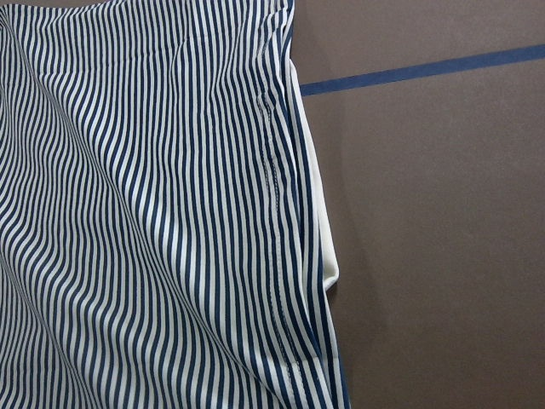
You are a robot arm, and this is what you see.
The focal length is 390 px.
Q1. In this image, is the stitched hem near <272, 170> over 50 centimeters away from the camera?
A. Yes
B. No
A1. B

Q2. How far away from the viewer does pixel <140, 40> sit?
A. 22.2 centimeters
B. 91.0 centimeters
C. 56.9 centimeters
D. 35.6 centimeters
A2. D

Q3. Between pixel <418, 100> and pixel <530, 196>, which is at greater depth?
A. pixel <418, 100>
B. pixel <530, 196>
A3. A

Q4. what depth is pixel <496, 165> at
A. 22.7 centimeters
B. 38.2 centimeters
A4. A

Q5. I want to know how far pixel <495, 108> is from the camera.
A. 23.8 centimeters
B. 67.3 centimeters
C. 47.6 centimeters
D. 33.6 centimeters
A5. A

Q6. What is the Euclidean distance between pixel <418, 100> and the stitched hem near <272, 170>?
A. 18.2 centimeters
B. 10.5 centimeters
A6. B

Q7. Pick the nearer of pixel <142, 164> and pixel <266, 232>.
A. pixel <266, 232>
B. pixel <142, 164>
A7. A

